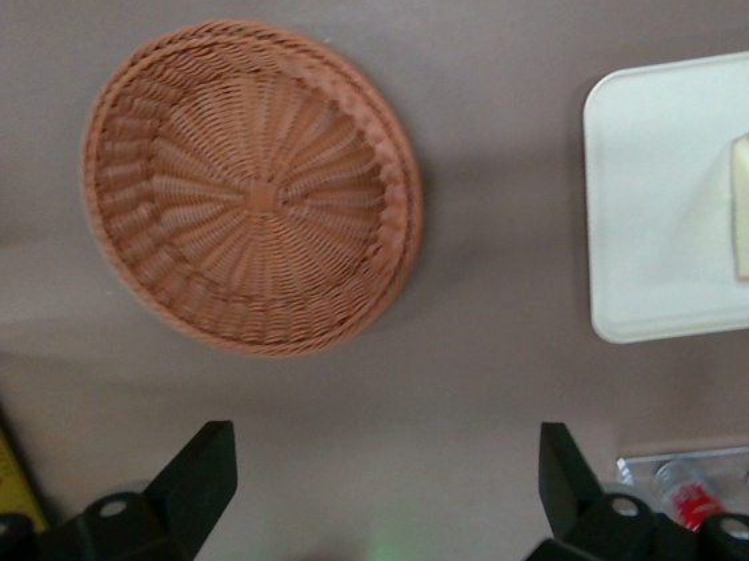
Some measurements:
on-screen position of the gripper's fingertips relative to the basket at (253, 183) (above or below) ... Below.
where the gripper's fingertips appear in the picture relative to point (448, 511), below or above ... Above.
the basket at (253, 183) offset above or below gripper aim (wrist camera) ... Up by 2.9 in.
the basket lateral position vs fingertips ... Left by 5.9 in.
